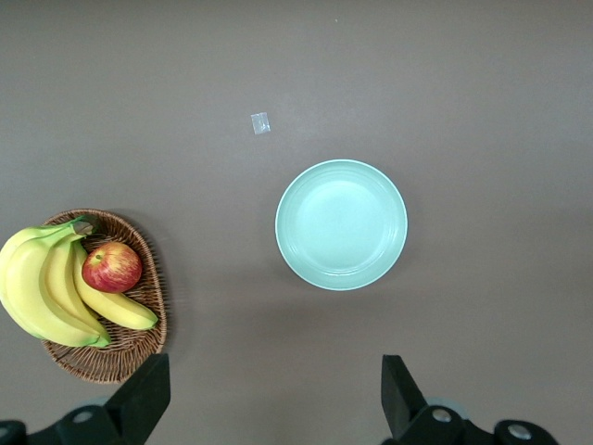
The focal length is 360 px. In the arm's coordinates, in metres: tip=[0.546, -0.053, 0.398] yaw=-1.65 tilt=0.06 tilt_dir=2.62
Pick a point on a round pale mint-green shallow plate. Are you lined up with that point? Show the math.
Round pale mint-green shallow plate: at (340, 215)
Spot straight below the gripper: (299, 229)
Offset right in the picture: about 0.064 m
Offset up in the picture: about 0.021 m
Picture right, in the arm's axes = (cos(yaw), sin(yaw)) = (cos(-1.65), sin(-1.65)) = (-0.079, -0.997)
Picture up, in the arm's axes = (-sin(yaw), cos(yaw)) = (0.997, -0.079)
Move = offset right * picture right + offset up * picture up = 0.064 * (-0.079, -0.997) + 0.021 * (0.997, -0.079) = (0.016, -0.065) m
New position = tip + move = (0.546, -0.053) + (0.016, -0.065) = (0.562, -0.118) m
Length of the move = sqrt(0.016^2 + (-0.065)^2) = 0.067 m
Lined up (within 0.02 m)? 0.067 >= 0.02, so no
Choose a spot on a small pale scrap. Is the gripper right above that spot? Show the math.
Small pale scrap: at (260, 120)
Spot straight below the gripper: (299, 229)
Offset right in the picture: about -0.057 m
Offset up in the picture: about 0.169 m
Picture right, in the arm's axes = (cos(yaw), sin(yaw)) = (cos(-1.65), sin(-1.65)) = (-0.079, -0.997)
Picture up, in the arm's axes = (-sin(yaw), cos(yaw)) = (0.997, -0.079)
Move = offset right * picture right + offset up * picture up = -0.057 * (-0.079, -0.997) + 0.169 * (0.997, -0.079) = (0.173, 0.043) m
New position = tip + move = (0.546, -0.053) + (0.173, 0.043) = (0.719, -0.010) m
Length of the move = sqrt(0.173^2 + 0.043^2) = 0.178 m
Lined up (within 0.02 m)? 0.178 >= 0.02, so no
